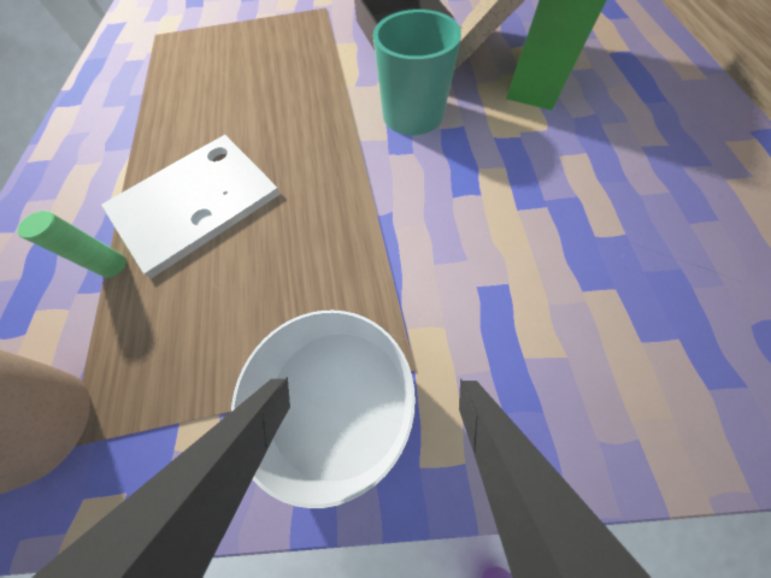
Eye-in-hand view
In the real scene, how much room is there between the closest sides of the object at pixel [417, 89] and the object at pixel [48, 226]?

28.8 centimeters

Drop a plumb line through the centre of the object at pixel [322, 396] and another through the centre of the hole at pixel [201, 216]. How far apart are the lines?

21.3 centimeters

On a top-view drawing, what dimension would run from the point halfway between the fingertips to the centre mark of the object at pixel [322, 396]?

3.1 centimeters

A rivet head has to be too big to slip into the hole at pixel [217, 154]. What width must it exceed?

2.2 centimeters

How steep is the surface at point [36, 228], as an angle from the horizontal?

1 deg

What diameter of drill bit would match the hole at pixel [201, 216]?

2.0 centimeters

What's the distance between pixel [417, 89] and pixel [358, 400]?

27.9 centimeters

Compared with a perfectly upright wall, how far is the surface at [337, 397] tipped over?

90 deg

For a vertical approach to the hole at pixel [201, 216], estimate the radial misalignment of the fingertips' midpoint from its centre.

23.5 centimeters

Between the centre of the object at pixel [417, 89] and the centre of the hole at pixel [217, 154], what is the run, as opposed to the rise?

21.9 centimeters

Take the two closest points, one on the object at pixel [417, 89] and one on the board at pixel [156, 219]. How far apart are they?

14.2 centimeters

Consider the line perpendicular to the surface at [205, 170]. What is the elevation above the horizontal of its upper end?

90 deg

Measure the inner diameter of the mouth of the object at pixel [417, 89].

7.1 centimeters

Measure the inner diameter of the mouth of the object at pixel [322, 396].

10.1 centimeters

